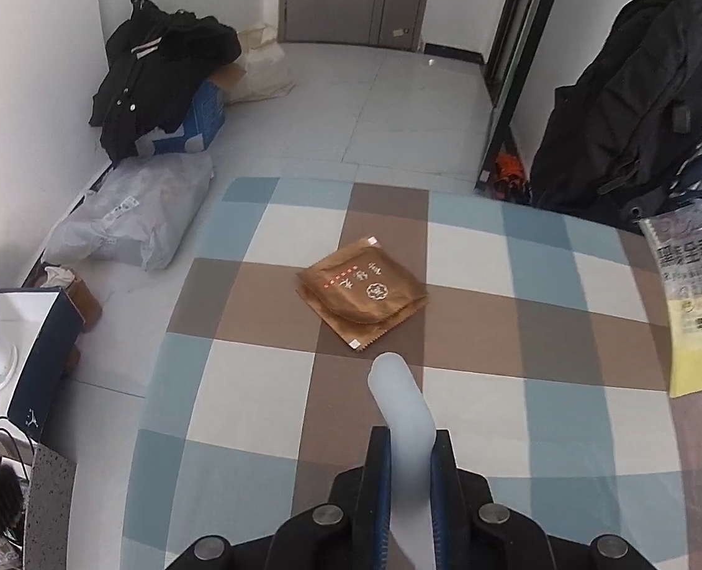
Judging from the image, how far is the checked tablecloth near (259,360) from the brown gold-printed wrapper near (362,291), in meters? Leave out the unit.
0.075
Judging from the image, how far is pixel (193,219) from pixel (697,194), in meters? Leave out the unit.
1.011
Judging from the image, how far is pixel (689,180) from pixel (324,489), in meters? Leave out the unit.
0.441
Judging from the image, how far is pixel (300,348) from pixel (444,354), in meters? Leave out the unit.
0.086
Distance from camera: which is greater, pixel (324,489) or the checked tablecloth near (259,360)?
checked tablecloth near (259,360)
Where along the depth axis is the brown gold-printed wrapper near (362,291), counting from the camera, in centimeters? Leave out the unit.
23.9
